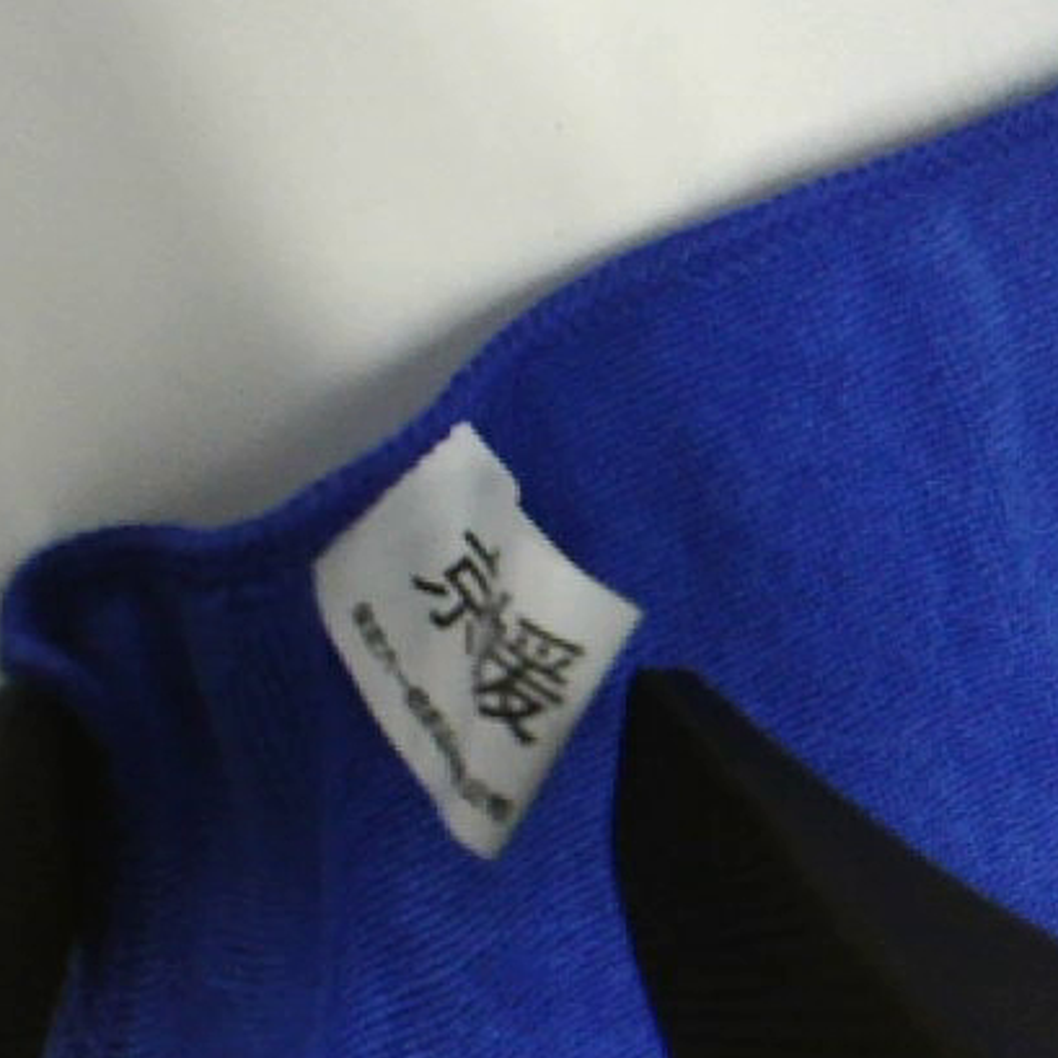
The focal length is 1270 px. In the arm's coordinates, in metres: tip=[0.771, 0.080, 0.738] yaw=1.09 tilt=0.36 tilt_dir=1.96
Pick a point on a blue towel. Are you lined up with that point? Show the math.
Blue towel: at (849, 425)
Spot straight below the gripper: (322, 743)
Offset right in the picture ≈ 0.059 m
Offset up in the picture ≈ 0.031 m
Picture right, in the arm's axes = (cos(yaw), sin(yaw)) = (cos(1.09), sin(1.09)) = (0.462, 0.887)
Picture up, in the arm's axes = (-sin(yaw), cos(yaw)) = (-0.887, 0.462)
Move = offset right × picture right + offset up × picture up = 0.059 × (0.462, 0.887) + 0.031 × (-0.887, 0.462) = (0.000, 0.067) m
New position = tip + move = (0.771, 0.080) + (0.000, 0.067) = (0.771, 0.147) m
Length of the move = √(0.000² + 0.067²) = 0.067 m
Lined up (within 0.02 m)? 0.067 ≥ 0.02, so no
